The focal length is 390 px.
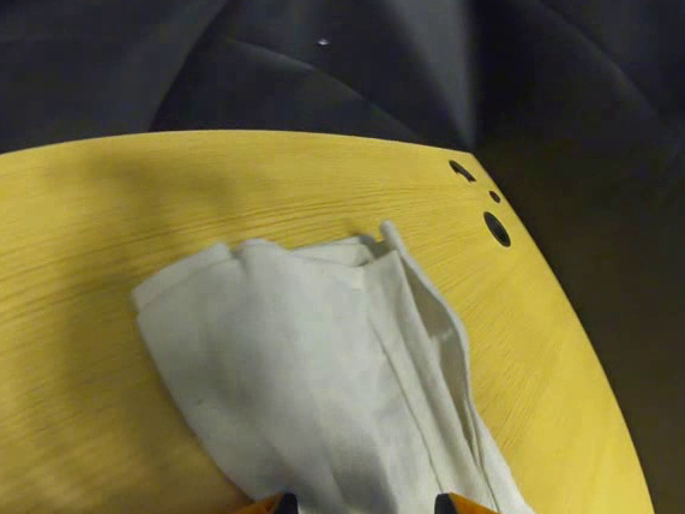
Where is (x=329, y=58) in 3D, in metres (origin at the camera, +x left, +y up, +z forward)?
(0.023, 0.316, 0.467)

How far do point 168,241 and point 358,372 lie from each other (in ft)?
0.380

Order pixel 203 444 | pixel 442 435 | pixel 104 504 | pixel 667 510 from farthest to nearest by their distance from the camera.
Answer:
pixel 667 510 → pixel 442 435 → pixel 203 444 → pixel 104 504

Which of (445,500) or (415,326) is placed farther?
(415,326)

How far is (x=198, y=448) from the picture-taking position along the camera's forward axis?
0.122 metres

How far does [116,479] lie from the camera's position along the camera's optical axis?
0.095 metres

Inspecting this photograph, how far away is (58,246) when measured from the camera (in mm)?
135

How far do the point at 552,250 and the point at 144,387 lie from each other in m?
0.574

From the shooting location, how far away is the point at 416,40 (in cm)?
47.0

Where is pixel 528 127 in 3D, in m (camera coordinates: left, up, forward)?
(-0.268, 0.234, 0.503)

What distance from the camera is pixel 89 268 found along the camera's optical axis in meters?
0.139

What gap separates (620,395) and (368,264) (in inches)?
20.42

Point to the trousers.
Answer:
(323, 394)

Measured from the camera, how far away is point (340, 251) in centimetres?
22.6

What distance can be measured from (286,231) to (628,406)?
578 mm

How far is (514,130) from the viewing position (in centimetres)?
52.4

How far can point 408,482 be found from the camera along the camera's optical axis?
149 millimetres

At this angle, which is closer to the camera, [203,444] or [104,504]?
[104,504]
